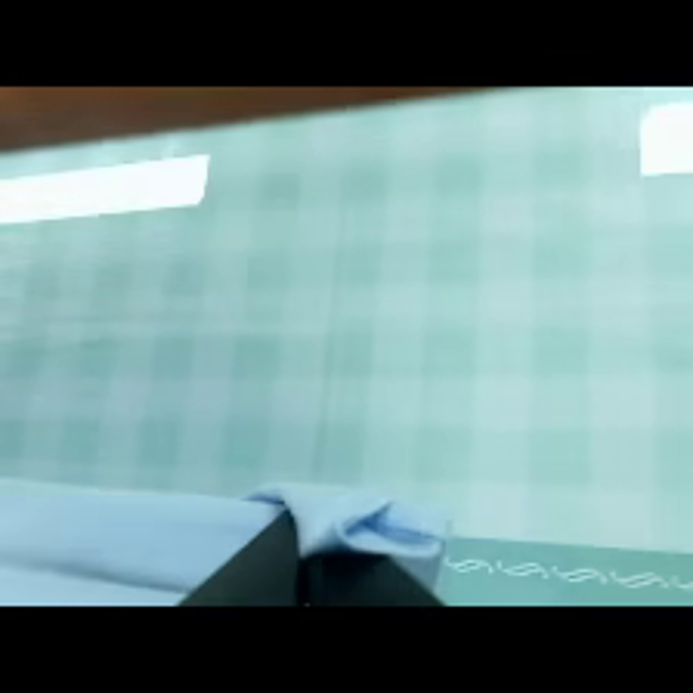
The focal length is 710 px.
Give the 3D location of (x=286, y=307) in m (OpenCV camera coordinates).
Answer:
(-0.013, -0.066, 0.602)

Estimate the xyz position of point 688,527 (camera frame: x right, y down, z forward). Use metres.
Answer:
(0.249, 0.092, 0.458)

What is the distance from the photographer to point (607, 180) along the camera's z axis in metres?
0.546

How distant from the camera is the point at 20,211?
731 millimetres

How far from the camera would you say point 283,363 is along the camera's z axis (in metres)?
0.588

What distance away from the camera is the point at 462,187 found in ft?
1.913

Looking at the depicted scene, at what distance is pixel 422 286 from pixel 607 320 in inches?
5.52

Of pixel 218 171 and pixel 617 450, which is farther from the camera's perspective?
pixel 218 171

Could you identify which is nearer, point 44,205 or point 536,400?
point 536,400

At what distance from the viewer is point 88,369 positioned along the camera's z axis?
0.647 metres

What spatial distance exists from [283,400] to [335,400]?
4.4cm

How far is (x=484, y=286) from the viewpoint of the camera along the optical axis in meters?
0.554

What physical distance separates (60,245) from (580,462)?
1.696 ft

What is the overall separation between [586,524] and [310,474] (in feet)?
0.651

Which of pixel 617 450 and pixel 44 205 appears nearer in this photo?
pixel 617 450

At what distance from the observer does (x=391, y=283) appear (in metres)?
0.579

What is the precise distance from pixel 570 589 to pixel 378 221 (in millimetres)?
323

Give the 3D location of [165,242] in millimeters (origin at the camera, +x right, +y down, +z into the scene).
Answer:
(-126, -133, 662)

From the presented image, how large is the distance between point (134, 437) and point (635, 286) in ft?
1.360

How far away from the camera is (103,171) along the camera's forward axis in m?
0.712

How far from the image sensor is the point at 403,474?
0.525 m
